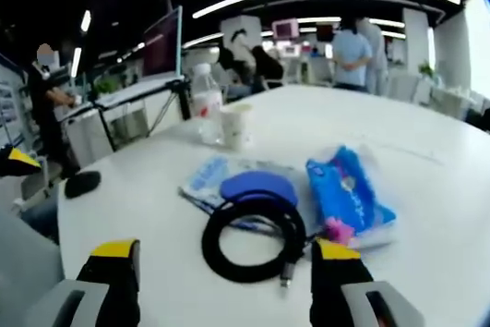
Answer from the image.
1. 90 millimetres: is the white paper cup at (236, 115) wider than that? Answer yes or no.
no
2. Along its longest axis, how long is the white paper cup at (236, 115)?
Probably 99 millimetres.
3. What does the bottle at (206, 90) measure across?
Just about 62 millimetres.
